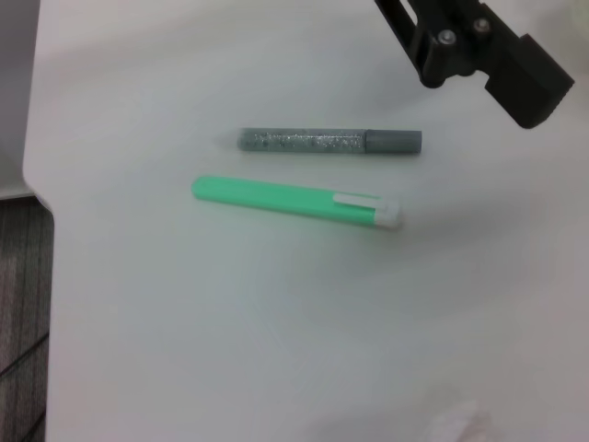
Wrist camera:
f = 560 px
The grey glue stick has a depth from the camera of 13 inches.
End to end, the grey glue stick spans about 4 inches.
